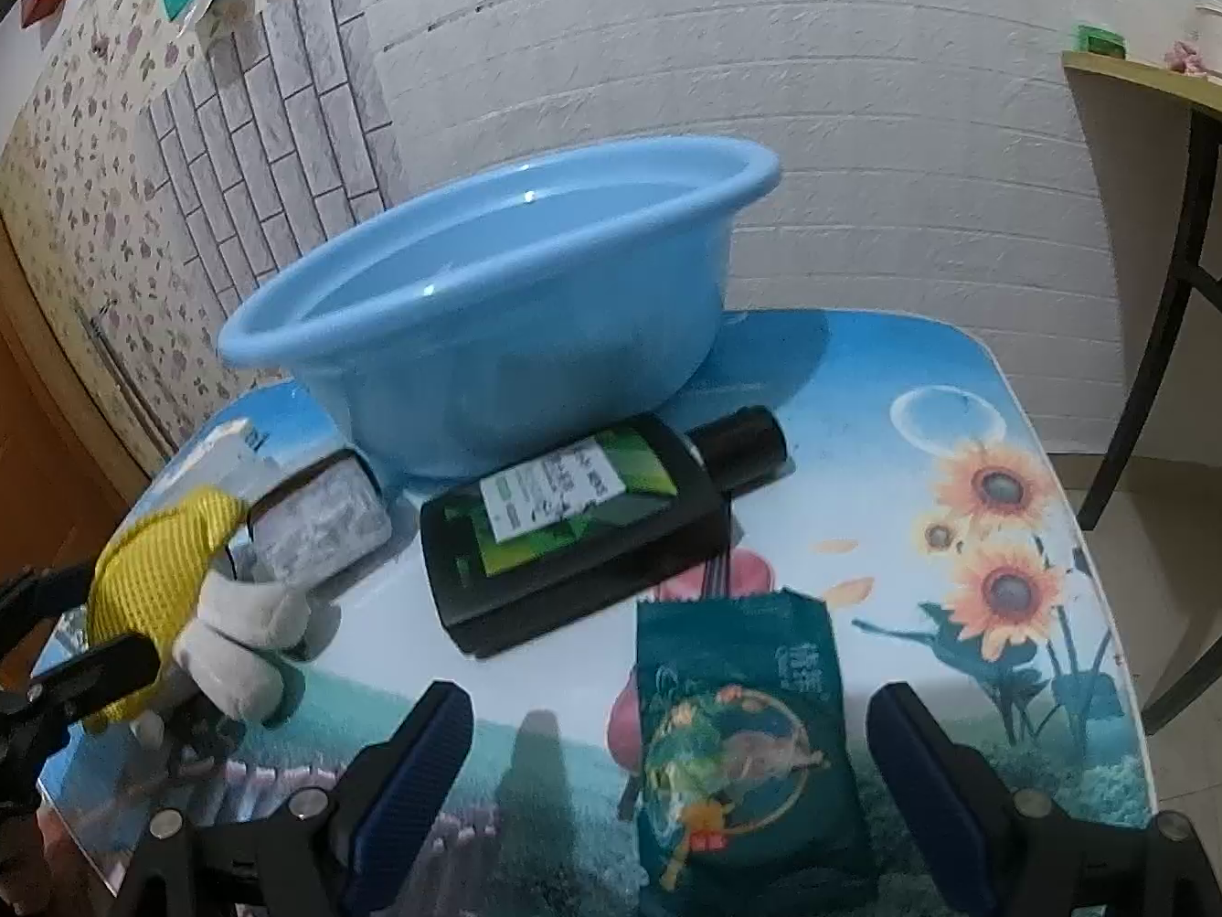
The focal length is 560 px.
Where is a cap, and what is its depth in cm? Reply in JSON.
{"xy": [745, 445], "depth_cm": 17.8}
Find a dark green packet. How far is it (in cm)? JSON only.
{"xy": [749, 825], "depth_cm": 10.6}
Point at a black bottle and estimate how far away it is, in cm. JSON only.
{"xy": [567, 531], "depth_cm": 15.8}
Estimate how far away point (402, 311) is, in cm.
11.9
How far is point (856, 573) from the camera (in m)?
0.16
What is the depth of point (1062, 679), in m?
0.12
